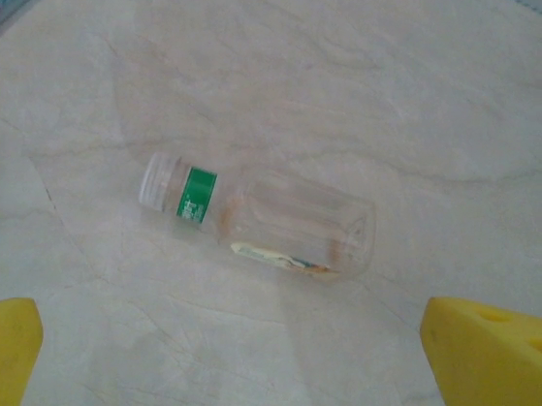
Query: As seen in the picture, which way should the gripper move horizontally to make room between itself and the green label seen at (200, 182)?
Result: Right
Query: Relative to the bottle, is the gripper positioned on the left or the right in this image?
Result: Left
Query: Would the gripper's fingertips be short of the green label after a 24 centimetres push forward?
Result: No
